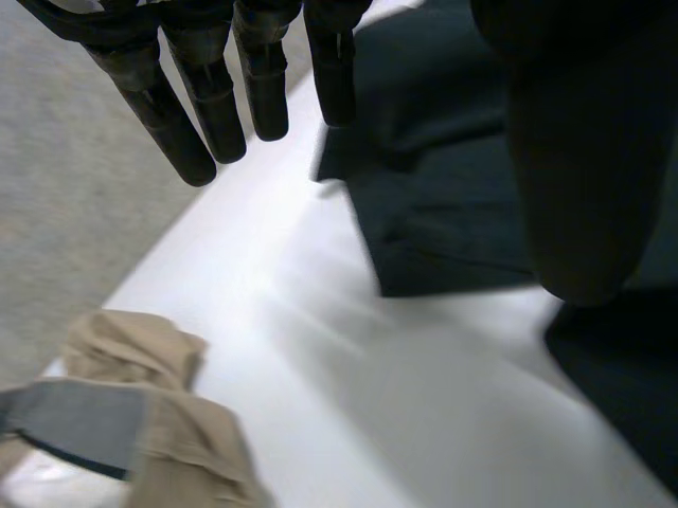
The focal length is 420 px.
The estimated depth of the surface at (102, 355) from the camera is 35.5 centimetres.
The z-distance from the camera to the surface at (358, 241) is 33.3 centimetres.
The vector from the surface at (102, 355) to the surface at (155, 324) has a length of 5.1 centimetres.
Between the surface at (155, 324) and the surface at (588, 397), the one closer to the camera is the surface at (588, 397).
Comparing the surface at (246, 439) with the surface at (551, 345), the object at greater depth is the surface at (246, 439).
